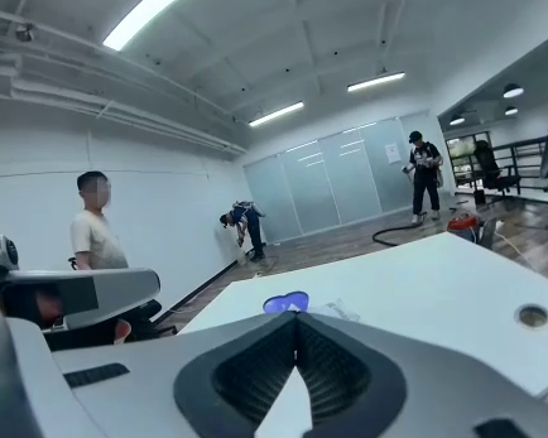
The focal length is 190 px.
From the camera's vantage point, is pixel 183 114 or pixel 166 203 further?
pixel 183 114

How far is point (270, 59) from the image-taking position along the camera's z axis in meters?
2.958

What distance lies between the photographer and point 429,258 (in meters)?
0.419

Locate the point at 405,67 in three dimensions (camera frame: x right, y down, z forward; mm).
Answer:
(3069, -3721, 3236)

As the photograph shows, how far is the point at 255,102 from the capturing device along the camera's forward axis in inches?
160.69

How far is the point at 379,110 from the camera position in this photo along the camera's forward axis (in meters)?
3.744

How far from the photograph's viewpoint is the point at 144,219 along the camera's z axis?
252.6cm

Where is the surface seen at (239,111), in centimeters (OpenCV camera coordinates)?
(-87.8, -258.5, 428.3)

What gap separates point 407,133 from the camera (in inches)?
141.61

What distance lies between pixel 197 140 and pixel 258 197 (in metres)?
2.165

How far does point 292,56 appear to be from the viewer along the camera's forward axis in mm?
2941

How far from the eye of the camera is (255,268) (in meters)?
3.384

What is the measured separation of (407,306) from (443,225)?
2915 millimetres

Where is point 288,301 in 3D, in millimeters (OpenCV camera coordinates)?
(31, 188, 414)

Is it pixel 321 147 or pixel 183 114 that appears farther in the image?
pixel 321 147

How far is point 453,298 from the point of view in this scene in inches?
9.81

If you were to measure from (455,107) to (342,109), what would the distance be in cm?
256.7

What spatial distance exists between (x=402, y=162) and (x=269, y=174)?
3.285m

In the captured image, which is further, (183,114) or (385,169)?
(385,169)

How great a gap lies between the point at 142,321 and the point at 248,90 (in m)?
4.441

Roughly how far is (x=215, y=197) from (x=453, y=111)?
5.753 metres
